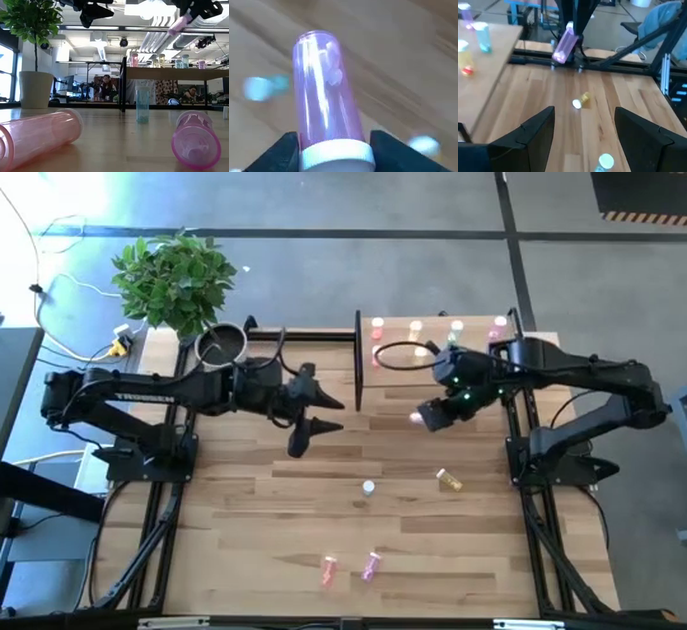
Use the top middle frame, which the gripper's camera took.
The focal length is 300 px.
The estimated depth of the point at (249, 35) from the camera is 38.8cm.
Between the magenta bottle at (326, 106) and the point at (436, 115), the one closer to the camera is the magenta bottle at (326, 106).
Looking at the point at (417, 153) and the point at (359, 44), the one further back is the point at (359, 44).
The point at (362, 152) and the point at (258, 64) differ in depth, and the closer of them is the point at (362, 152).
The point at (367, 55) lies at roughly 35.2cm from the camera.
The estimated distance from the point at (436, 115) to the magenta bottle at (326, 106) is 25.9cm.
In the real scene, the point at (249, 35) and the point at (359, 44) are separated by 15.0cm, point to point.
